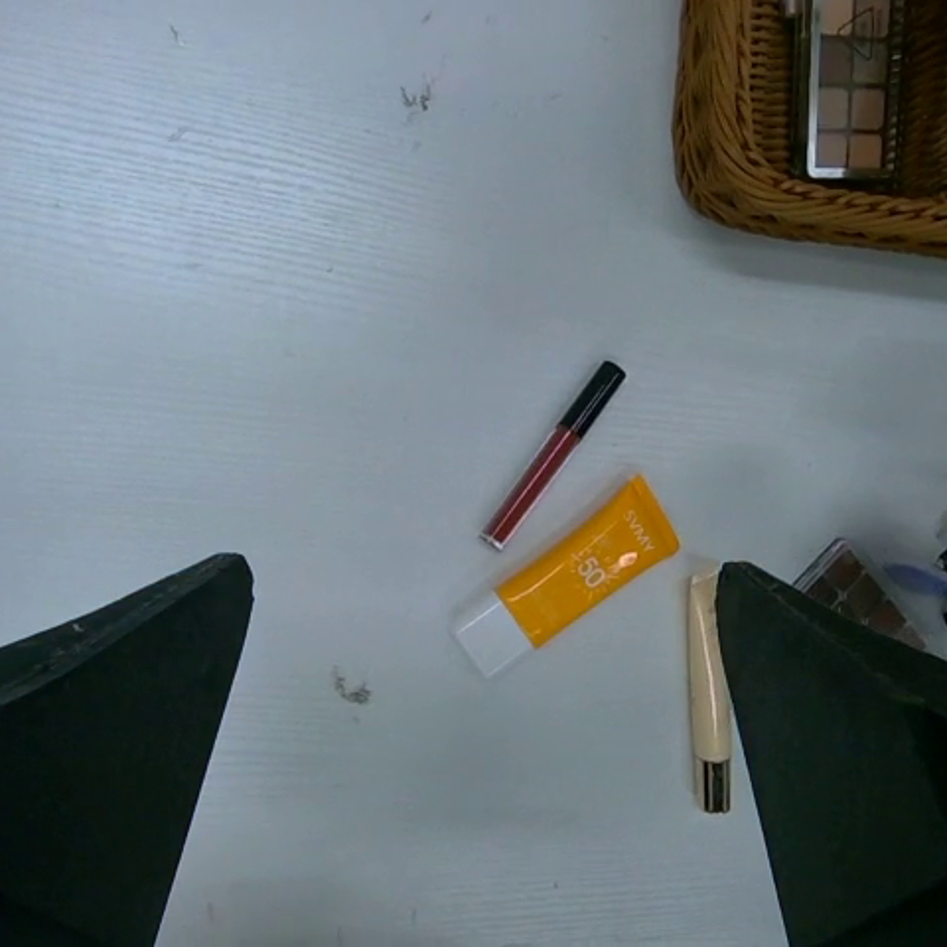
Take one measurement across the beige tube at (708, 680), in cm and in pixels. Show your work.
Actual size ~ 12.2 cm
Edge pixels: (704, 575), (715, 812)
Apparent size = sqrt((715 - 704)**2 + (812 - 575)**2) = 237 px
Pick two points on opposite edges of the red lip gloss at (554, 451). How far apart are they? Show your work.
Actual size ~ 10.2 cm
Edge pixels: (490, 542), (616, 365)
Apparent size = sqrt((616 - 490)**2 + (542 - 365)**2) = 217 px
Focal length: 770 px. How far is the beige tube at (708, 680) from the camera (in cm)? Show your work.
Distance = focal length * actual size / apparent size = 770 * 12.2 / 237 = 39.6 cm
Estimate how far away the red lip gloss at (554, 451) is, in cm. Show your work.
Distance = focal length * actual size / apparent size = 770 * 10.2 / 217 = 36.2 cm
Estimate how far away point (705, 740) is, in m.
0.39
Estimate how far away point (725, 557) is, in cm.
39.6
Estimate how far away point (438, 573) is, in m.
0.36
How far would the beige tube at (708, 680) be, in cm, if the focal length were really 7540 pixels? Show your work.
Distance = focal length * actual size / apparent size = 7540 * 12.2 / 237 = 388.1 cm
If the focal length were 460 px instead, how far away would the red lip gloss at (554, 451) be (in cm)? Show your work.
Distance = focal length * actual size / apparent size = 460 * 10.2 / 217 = 21.6 cm
